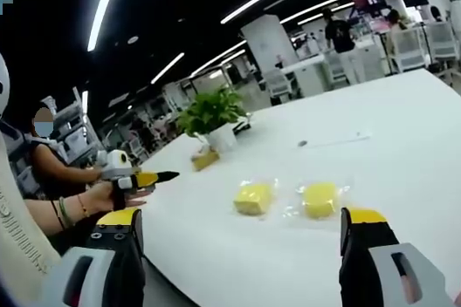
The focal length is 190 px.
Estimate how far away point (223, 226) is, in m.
0.448
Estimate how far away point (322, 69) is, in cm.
309.5
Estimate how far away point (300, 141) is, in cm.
68.2
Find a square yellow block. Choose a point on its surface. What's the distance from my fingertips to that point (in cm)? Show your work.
Where the fingertips would meet: pixel (256, 205), depth ~ 12.8 cm
Square yellow block: pixel (253, 198), depth ~ 44.6 cm
Forward = object depth - fingertip depth = 44.6 - 12.8 = 31.8 cm
Right of the fingertips ~ 2.2 cm
Down from the fingertips ~ 11.7 cm
Distance = sqrt(forward**2 + right**2 + down**2) = sqrt(31.8**2 + 2.2**2 + 11.7**2) = 34.0 cm
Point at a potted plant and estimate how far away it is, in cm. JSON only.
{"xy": [213, 111], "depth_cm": 89.3}
